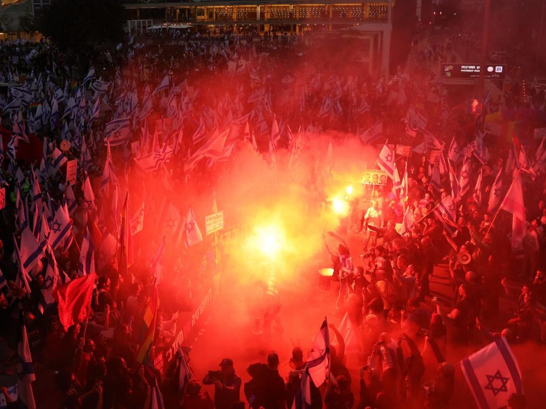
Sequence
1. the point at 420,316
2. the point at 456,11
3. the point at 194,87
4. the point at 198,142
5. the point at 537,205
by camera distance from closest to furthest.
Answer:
the point at 420,316 < the point at 537,205 < the point at 198,142 < the point at 194,87 < the point at 456,11

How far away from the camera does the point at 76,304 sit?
7016 mm

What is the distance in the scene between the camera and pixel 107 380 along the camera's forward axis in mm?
6025

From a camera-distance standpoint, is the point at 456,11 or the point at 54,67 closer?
the point at 54,67

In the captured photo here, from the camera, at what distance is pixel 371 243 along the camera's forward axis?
11361 mm

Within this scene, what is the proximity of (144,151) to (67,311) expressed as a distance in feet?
22.8

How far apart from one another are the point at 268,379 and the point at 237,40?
4199 cm

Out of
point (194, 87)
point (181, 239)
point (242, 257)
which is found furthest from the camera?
point (194, 87)

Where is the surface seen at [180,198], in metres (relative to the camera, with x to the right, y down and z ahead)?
(-1.99, -0.12, 12.42)

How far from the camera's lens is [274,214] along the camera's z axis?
522 inches

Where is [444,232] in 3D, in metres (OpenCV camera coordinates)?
(3.05, 0.49, 10.39)

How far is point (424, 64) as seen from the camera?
38.5 m

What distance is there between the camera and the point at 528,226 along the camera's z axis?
10539mm

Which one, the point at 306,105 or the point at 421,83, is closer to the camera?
the point at 306,105

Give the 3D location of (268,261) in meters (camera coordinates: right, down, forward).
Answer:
(-0.08, 1.09, 11.06)

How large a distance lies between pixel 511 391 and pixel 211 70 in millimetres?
28500

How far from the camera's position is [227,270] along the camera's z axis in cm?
1034

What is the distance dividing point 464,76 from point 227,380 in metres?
22.2

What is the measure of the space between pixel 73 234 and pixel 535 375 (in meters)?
7.33

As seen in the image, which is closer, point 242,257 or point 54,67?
point 242,257

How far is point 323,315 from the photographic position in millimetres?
9276

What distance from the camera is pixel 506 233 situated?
36.6 feet

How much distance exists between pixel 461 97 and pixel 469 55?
496cm
